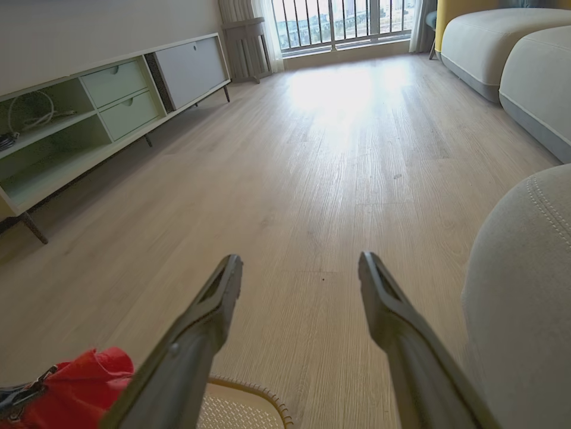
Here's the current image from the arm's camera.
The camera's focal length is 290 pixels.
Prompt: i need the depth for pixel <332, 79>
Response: It's about 258.1 cm away.

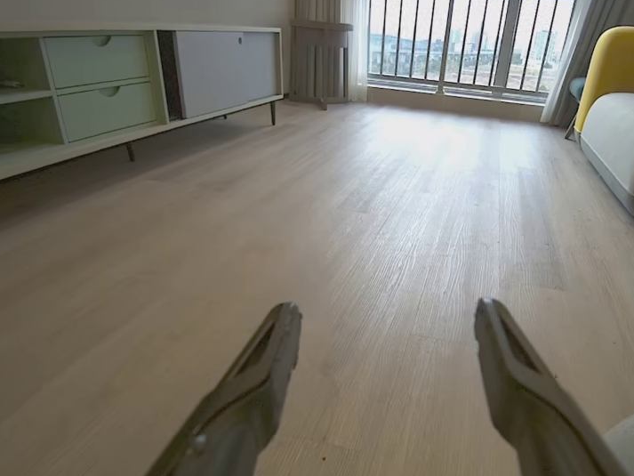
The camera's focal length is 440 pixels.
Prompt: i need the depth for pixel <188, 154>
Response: It's about 208.0 cm away.

